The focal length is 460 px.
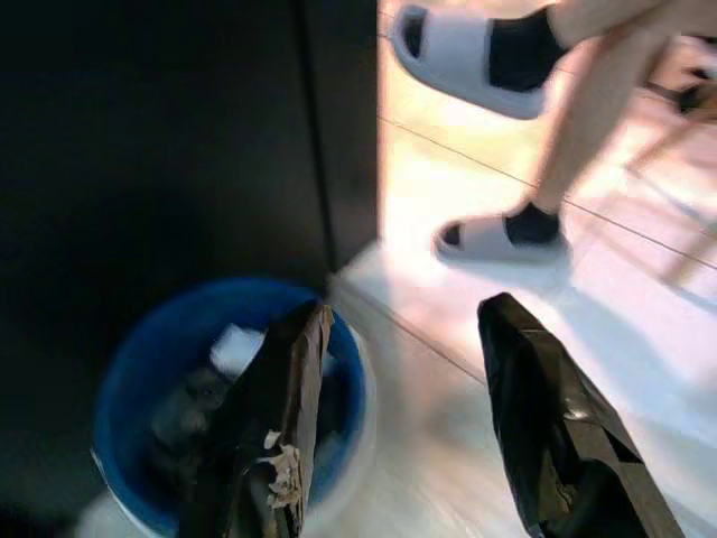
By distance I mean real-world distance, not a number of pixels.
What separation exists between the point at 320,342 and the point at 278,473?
3.4cm

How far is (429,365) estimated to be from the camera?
2.679 ft

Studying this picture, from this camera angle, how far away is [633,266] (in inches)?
38.08

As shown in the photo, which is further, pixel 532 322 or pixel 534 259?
pixel 534 259

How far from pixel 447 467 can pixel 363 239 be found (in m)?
0.45

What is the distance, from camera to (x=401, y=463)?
0.70 metres

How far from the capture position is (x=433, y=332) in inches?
33.80

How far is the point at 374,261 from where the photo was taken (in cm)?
96.6

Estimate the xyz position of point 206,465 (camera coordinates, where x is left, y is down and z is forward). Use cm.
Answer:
(2.1, 2.8, 6.2)

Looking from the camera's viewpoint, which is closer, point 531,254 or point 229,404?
point 229,404

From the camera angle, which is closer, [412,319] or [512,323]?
[512,323]

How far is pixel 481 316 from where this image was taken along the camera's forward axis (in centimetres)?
10.6

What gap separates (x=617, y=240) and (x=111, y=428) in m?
1.02

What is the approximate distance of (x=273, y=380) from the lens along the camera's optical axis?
7.5 centimetres

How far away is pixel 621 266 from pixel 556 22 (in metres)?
0.57

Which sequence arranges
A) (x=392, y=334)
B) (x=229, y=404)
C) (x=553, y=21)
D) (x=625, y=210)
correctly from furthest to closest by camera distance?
(x=625, y=210)
(x=392, y=334)
(x=553, y=21)
(x=229, y=404)

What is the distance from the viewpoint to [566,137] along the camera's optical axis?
75.6 cm

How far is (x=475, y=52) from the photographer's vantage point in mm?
672

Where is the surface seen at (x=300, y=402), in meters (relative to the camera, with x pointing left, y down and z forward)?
(0.009, 0.023, 0.073)

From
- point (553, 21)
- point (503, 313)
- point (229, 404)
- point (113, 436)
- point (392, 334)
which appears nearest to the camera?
point (229, 404)

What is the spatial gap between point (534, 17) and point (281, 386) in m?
0.70

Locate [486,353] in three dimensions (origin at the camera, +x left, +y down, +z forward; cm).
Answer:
(-2.9, 2.1, 10.4)

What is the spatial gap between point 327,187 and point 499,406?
703 mm
